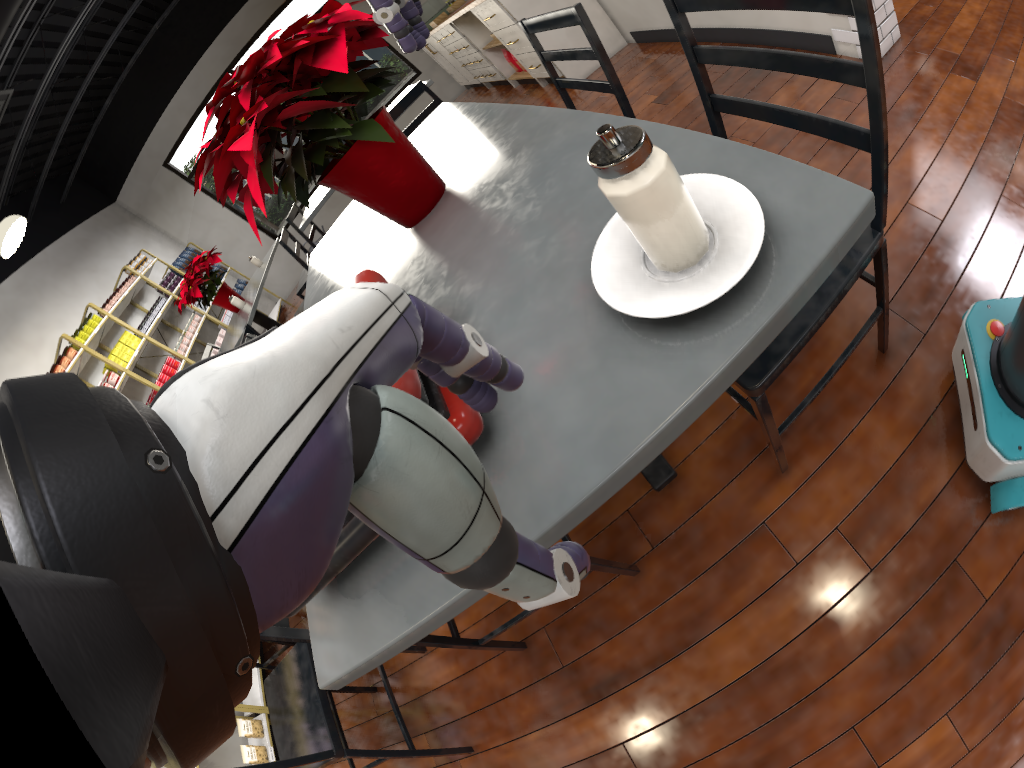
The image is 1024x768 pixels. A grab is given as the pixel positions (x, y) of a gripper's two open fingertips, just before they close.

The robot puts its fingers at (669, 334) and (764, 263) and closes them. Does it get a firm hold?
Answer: No

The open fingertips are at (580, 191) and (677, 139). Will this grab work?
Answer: Yes

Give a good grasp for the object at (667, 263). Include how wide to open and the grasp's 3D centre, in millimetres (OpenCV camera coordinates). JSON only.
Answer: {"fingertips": [[588, 190], [669, 140]], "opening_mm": 65, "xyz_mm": [76, -143, 247]}

